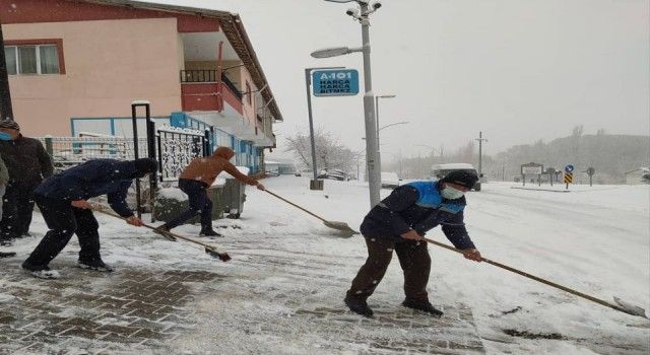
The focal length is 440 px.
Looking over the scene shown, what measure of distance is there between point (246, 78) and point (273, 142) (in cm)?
1974

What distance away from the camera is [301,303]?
416 cm

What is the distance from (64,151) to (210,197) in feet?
11.8

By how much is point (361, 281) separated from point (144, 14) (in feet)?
46.5

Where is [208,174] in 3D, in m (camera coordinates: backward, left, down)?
(-6.46, 1.72, -0.04)

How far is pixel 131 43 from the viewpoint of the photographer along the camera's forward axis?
14.9 metres

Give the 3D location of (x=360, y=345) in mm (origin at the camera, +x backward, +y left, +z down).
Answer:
(-3307, -265, 1272)

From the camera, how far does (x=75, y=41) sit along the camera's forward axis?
14984 millimetres

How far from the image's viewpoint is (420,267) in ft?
13.4

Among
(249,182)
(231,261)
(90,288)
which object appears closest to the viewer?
(90,288)

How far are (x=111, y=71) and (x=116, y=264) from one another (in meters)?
11.9

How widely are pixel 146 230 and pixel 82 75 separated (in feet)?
34.5

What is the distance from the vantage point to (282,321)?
146 inches

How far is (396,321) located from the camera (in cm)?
385

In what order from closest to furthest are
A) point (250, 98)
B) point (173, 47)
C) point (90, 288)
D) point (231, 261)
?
point (90, 288)
point (231, 261)
point (173, 47)
point (250, 98)

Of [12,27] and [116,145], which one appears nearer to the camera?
[116,145]

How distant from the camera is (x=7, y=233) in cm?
592

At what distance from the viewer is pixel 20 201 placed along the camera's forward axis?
598 centimetres

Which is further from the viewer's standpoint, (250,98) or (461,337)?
(250,98)

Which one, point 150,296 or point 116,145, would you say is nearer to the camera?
point 150,296

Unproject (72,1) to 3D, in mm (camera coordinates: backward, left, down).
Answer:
(-14750, 8517, -5947)

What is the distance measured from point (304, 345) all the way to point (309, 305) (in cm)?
87

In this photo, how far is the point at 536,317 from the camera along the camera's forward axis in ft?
14.8
